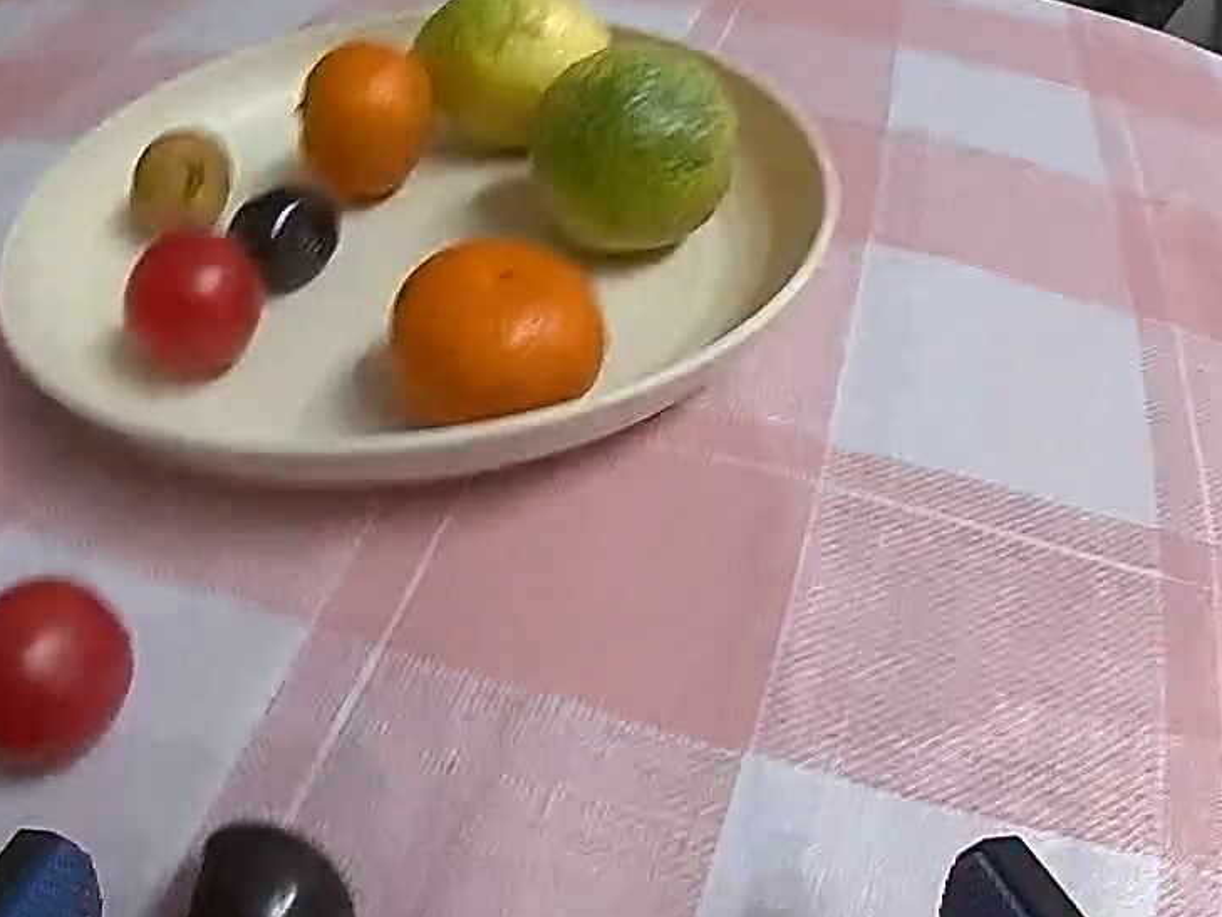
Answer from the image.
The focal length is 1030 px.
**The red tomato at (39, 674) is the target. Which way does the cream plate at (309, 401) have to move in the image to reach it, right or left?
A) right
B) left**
B

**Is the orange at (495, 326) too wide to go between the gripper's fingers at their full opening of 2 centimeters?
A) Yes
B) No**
A

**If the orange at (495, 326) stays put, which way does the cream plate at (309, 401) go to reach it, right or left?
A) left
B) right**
B

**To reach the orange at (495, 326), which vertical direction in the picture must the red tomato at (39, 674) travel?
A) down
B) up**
B

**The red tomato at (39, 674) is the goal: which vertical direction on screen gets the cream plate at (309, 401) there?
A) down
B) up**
A

